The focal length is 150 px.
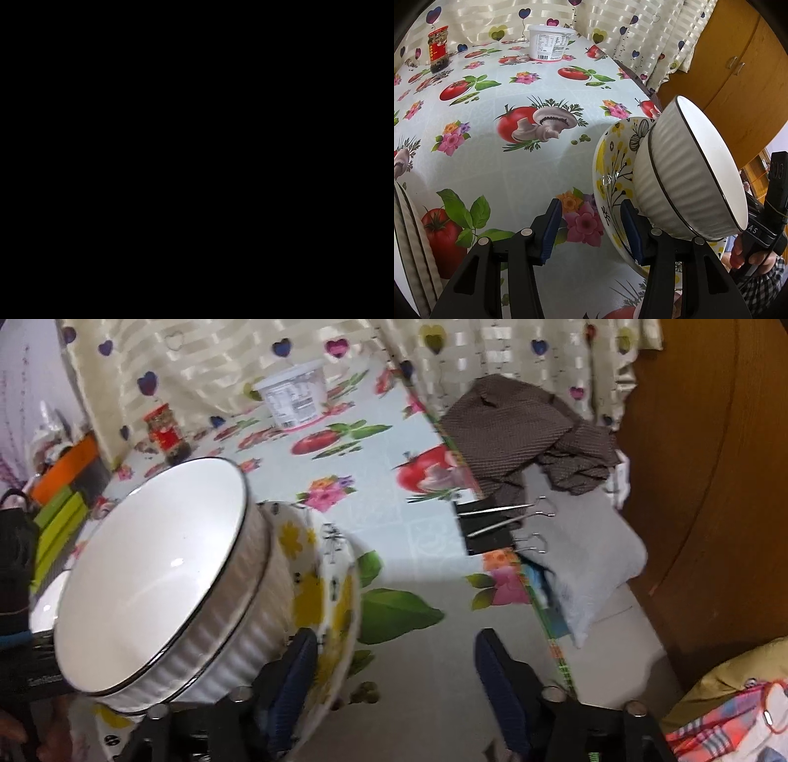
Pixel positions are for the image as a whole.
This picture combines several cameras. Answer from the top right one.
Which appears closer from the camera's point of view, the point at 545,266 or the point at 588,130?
the point at 545,266

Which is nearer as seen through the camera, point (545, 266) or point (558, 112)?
point (545, 266)

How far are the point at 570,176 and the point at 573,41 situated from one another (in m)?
0.485

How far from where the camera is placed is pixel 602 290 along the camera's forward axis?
0.309 feet

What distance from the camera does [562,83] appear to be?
0.789 feet

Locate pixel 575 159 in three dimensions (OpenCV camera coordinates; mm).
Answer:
(-16, -6, 160)

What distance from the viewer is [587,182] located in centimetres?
14.9

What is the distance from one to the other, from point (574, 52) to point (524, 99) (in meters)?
0.300

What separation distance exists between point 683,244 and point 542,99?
23.2 cm

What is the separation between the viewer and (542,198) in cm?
12.7

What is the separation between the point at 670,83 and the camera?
74.8 cm

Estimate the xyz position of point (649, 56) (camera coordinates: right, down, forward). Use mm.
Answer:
(325, -596, 628)

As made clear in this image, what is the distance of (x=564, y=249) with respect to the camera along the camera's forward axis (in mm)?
108

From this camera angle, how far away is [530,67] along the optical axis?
25.4 centimetres

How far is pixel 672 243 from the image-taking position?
0.063 m

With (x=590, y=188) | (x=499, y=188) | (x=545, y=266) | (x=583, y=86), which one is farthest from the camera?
(x=583, y=86)

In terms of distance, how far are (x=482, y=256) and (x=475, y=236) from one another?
2.30 inches
